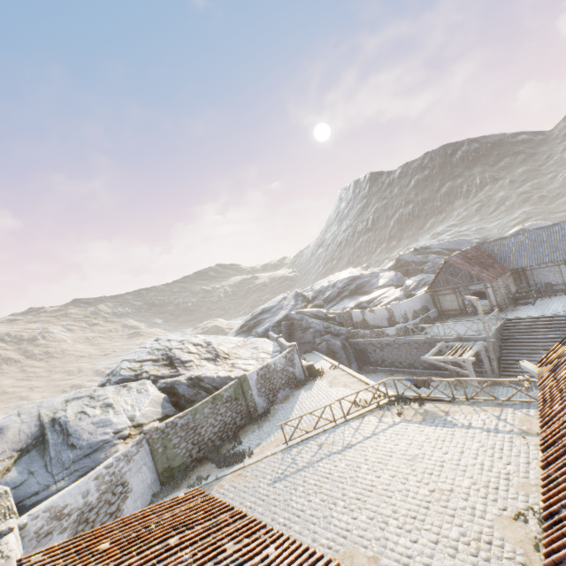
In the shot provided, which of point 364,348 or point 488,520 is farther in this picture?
point 364,348

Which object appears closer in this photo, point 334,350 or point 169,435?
point 169,435

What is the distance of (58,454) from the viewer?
14.0 m

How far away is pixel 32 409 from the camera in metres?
17.2

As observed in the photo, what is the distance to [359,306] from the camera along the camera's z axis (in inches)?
1439

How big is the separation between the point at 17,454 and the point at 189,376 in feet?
30.8

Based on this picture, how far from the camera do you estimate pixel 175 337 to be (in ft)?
106

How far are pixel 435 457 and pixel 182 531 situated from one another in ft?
31.5

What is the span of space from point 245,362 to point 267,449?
11681 millimetres

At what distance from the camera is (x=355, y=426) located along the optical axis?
15.0 meters

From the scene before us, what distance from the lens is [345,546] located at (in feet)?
28.9

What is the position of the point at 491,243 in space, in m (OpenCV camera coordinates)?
(22.31, -4.22, 30.31)

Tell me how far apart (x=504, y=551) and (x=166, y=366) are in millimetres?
23571

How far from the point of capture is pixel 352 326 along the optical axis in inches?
1283

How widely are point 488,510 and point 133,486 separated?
48.0 ft

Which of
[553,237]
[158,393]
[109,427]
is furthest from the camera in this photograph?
[553,237]

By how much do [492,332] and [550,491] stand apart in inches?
764

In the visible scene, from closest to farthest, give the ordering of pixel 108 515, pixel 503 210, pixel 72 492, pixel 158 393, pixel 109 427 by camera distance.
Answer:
pixel 72 492
pixel 108 515
pixel 109 427
pixel 158 393
pixel 503 210

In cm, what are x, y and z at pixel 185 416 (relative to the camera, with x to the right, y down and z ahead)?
(-562, 771, 1628)

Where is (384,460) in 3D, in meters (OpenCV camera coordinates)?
(4.26, 7.46, 11.91)

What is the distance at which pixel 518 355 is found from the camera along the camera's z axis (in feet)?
69.3

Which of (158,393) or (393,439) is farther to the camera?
(158,393)

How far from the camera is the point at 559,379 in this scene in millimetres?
7824
